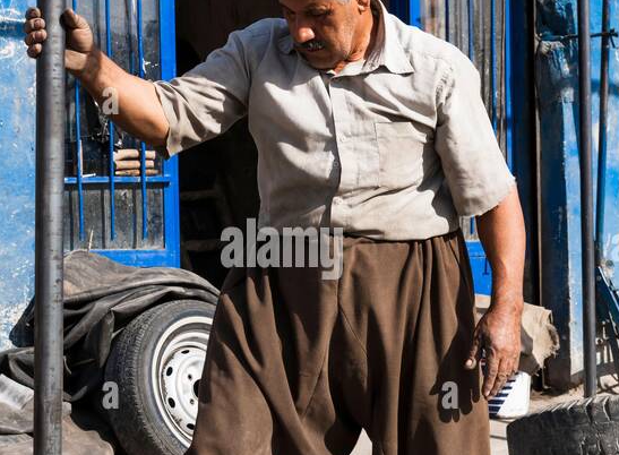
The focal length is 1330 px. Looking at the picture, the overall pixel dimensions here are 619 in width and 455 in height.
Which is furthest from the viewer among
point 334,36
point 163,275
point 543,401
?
point 543,401

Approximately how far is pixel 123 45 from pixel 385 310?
336 centimetres

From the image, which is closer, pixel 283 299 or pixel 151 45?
pixel 283 299

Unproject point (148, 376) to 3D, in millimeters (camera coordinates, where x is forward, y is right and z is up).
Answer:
(4919, -597, -553)

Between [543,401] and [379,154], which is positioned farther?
[543,401]

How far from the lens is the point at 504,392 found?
6.60 metres

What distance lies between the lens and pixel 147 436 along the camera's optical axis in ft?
15.9

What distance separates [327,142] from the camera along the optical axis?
3.07m

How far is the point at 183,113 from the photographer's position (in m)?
3.01

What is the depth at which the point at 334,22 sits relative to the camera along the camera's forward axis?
3.02 metres

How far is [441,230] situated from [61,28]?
117cm

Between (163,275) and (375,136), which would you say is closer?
(375,136)

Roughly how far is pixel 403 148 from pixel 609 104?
4574mm

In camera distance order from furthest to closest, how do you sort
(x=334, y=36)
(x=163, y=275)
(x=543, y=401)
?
(x=543, y=401)
(x=163, y=275)
(x=334, y=36)

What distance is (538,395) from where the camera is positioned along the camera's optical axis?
23.6 ft

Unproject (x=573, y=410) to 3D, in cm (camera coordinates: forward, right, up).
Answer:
(464, 92, -64)

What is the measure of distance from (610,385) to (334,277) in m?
4.54

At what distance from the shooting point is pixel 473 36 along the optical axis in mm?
7395

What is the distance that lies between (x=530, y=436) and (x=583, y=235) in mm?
2045

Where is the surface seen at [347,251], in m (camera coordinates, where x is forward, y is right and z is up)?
(3.09, 0.09, -0.06)

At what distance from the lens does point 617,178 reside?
295 inches

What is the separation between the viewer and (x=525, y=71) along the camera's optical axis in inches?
298

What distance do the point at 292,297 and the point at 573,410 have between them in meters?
1.90
